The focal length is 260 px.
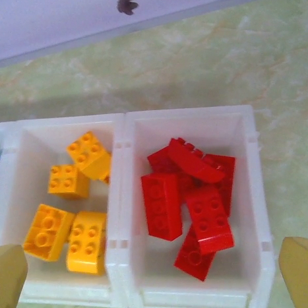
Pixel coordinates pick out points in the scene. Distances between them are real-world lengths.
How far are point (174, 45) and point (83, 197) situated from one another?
25.0 cm

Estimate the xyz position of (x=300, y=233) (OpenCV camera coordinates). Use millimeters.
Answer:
(151, 82, 266)

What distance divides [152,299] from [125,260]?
0.05 metres

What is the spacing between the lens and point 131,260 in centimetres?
20.8

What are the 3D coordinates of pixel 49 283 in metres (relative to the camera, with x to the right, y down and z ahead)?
(-0.100, 0.124, 0.241)

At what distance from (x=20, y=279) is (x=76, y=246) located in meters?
0.17

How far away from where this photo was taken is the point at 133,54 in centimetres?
38.1

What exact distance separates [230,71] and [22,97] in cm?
30.6

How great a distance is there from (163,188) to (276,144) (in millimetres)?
150

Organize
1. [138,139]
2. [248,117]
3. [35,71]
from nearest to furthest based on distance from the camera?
[248,117] → [138,139] → [35,71]

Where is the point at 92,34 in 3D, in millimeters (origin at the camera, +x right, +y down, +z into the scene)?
(-104, -200, 424)

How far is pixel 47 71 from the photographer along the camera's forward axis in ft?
1.30

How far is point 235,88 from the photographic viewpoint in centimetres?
33.6

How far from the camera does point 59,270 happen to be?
0.28m

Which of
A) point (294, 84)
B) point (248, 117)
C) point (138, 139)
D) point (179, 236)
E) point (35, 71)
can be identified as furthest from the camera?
point (35, 71)

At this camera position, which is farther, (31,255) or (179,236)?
(179,236)

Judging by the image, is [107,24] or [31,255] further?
[107,24]

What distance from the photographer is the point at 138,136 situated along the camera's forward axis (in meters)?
0.25

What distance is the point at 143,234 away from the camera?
264 millimetres

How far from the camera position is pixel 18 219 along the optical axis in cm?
25.2

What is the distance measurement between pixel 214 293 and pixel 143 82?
0.27 metres

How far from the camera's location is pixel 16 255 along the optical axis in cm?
8.7
